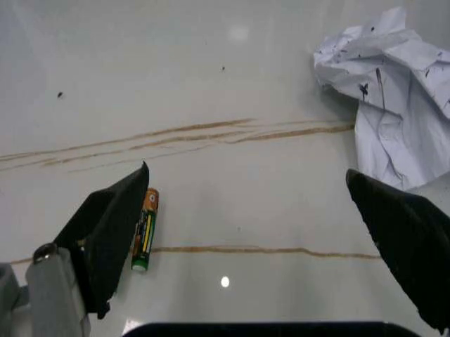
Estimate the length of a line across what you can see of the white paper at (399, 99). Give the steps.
True span ~ 15.0 cm
Opposite edges: (364, 25), (435, 177)
Span in the image = sqrt((435 - 364)**2 + (177 - 25)**2) = 168 px
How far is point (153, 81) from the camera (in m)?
0.240
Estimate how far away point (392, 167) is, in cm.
15.9
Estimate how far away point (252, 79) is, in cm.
23.3
